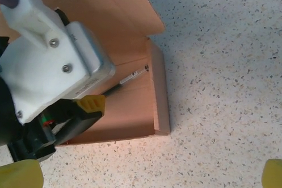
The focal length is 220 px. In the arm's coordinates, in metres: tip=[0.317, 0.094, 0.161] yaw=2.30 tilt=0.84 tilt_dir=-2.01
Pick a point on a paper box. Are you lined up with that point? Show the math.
Paper box: pixel (136, 110)
Where the gripper would land if it went straight down: (210, 162)
Offset right in the image ≈ -0.085 m
Offset up in the image ≈ 0.060 m
Image right, in the arm's axes = (cos(yaw), sin(yaw)) = (cos(2.30), sin(2.30)) = (-0.666, 0.746)
Image up, in the arm's axes = (-sin(yaw), cos(yaw)) = (-0.746, -0.666)
Move = offset right * image right + offset up * image up = -0.085 * (-0.666, 0.746) + 0.060 * (-0.746, -0.666) = (0.012, -0.103) m
Goal = tip + move = (0.317, 0.094) + (0.012, -0.103) = (0.329, -0.009) m
Length of the move = sqrt(0.012^2 + (-0.103)^2) = 0.104 m
Lined up (within 0.02 m)? 0.104 >= 0.02, so no
